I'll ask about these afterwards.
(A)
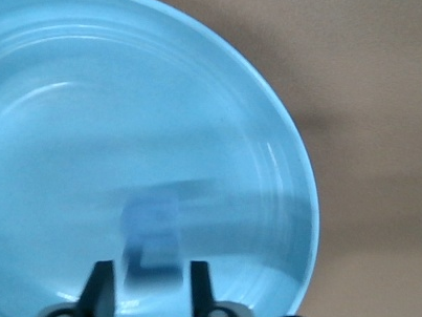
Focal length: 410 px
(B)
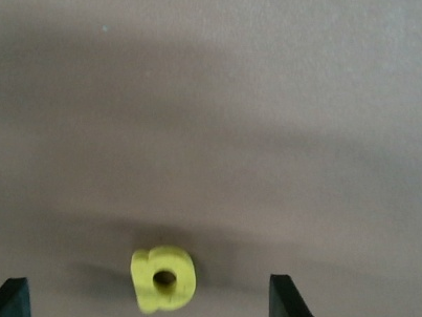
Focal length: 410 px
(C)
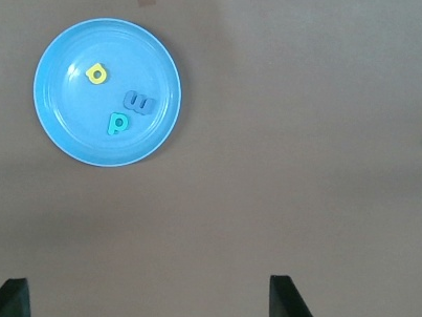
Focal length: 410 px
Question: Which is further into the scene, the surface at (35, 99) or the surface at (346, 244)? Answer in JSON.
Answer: {"result": "surface at (346, 244)"}

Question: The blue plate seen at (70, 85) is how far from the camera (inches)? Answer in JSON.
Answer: {"result_in": 21.2}

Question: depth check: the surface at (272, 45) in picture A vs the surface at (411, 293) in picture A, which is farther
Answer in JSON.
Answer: {"result": "surface at (411, 293) in picture A"}

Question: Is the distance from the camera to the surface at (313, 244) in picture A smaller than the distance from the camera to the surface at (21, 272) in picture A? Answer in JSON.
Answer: {"result": true}

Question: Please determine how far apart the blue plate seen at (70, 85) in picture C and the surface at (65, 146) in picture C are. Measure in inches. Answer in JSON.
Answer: {"result_in": 3.3}

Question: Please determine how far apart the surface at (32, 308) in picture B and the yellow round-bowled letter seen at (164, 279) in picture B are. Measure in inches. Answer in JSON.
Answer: {"result_in": 2.3}

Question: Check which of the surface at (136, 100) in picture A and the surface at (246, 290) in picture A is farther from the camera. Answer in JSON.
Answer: {"result": "surface at (246, 290) in picture A"}

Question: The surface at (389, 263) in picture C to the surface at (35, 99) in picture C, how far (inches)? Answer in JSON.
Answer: {"result_in": 22.3}

